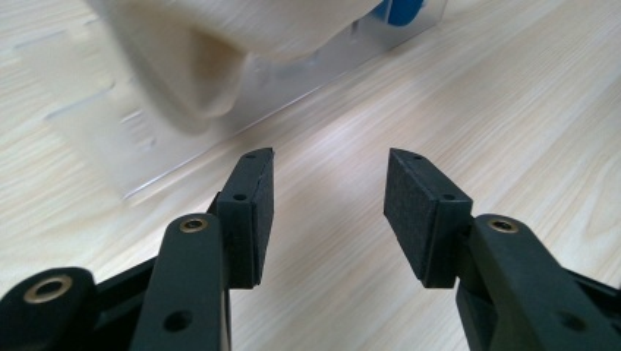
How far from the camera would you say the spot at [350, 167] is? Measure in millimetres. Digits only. 199
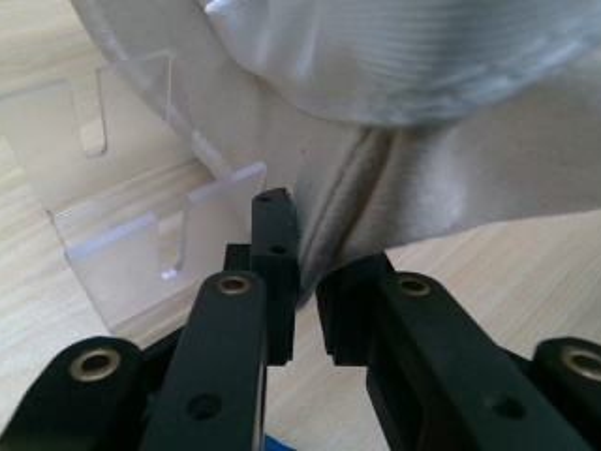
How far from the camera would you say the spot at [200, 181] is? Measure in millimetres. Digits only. 203
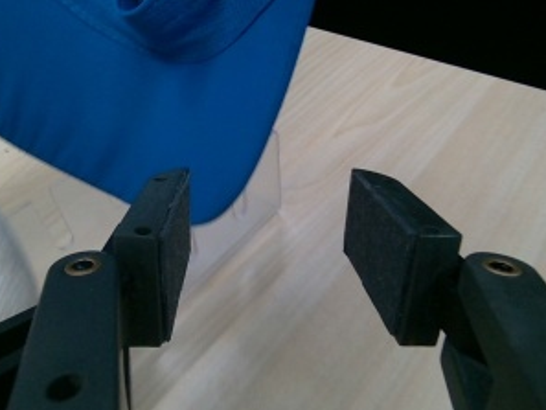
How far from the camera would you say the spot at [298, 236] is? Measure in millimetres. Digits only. 255
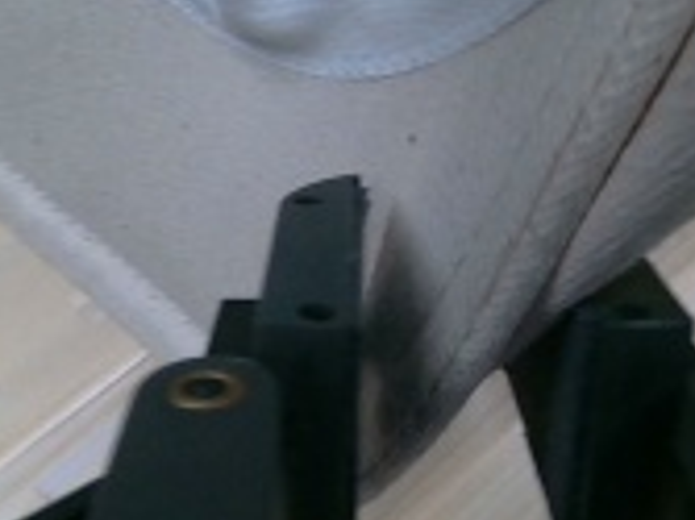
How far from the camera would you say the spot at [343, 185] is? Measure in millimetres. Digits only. 117
